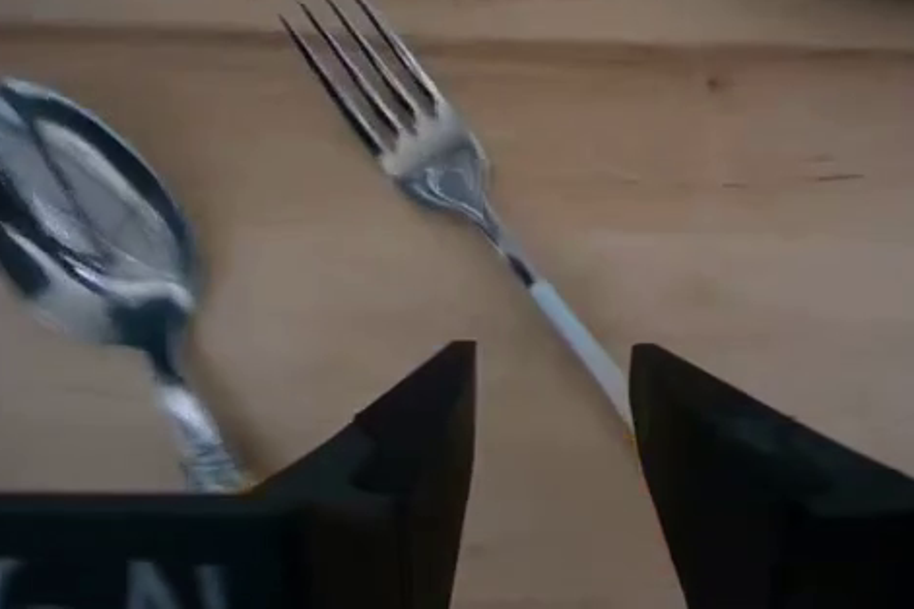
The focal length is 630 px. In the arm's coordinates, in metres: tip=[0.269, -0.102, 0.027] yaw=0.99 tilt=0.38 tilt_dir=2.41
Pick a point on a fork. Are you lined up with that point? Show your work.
Fork: pixel (431, 152)
Spot straight below the gripper: (539, 352)
Offset right in the image ≈ -0.024 m
Offset up in the image ≈ 0.046 m
Image right, in the arm's axes = (cos(yaw), sin(yaw)) = (cos(0.99), sin(0.99)) = (0.549, 0.836)
Image up, in the arm's axes = (-sin(yaw), cos(yaw)) = (-0.836, 0.549)
Move = offset right · image right + offset up · image up = -0.024 · (0.549, 0.836) + 0.046 · (-0.836, 0.549) = (-0.052, 0.005) m
Target = tip + move = (0.269, -0.102) + (-0.052, 0.005) = (0.217, -0.097) m
Distance to move = √((-0.052)² + 0.005²) = 0.052 m
Lined up (within 0.02 m)? 0.052 ≥ 0.02, so no
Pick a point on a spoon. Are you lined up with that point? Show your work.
Spoon: pixel (74, 224)
Spot straight below the gripper: (539, 352)
Offset right in the image ≈ -0.106 m
Offset up in the image ≈ 0.030 m
Image right, in the arm's axes = (cos(yaw), sin(yaw)) = (cos(0.99), sin(0.99)) = (0.549, 0.836)
Image up, in the arm's axes = (-sin(yaw), cos(yaw)) = (-0.836, 0.549)
Move = offset right · image right + offset up · image up = -0.106 · (0.549, 0.836) + 0.030 · (-0.836, 0.549) = (-0.083, -0.072) m
Target = tip + move = (0.269, -0.102) + (-0.083, -0.072) = (0.186, -0.174) m
Distance to move = √((-0.083)² + (-0.072)²) = 0.110 m
Lined up (within 0.02 m)? 0.110 ≥ 0.02, so no
